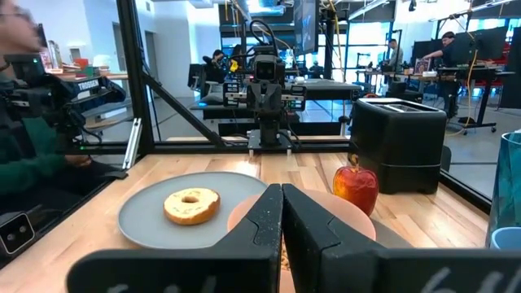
Is the grey-blue plate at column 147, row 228 leftwards compared to the claw? Write 1 for yes and 0 for no. Answer: 1
how do i move the hand so it points straight at the light-blue cup at column 505, row 240, left/right and up/down
Tell me briefly. Answer: 0.223m to the right and 0.113m down, roughly.
How far must the fingertips go to be at the apple? Tell me briefly. Answer: It's 0.329m.
Determine the axial distance between the fingertips and the light-blue cup at column 505, row 240. Tell me briefly. Answer: Still 0.106m.
Along the approach direction, how far is the grey-blue plate past the fingertips? Tell me briefly. Answer: 0.244m in the pointing direction.
